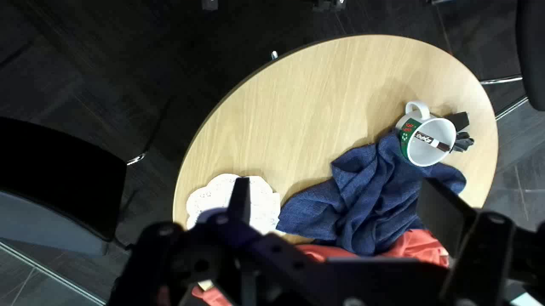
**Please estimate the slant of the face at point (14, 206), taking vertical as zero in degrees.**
68°

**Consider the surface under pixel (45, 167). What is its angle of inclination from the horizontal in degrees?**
88°

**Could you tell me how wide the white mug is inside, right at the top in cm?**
10.8 cm

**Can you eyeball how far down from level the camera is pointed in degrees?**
60°

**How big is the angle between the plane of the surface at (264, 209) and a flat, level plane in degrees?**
13°

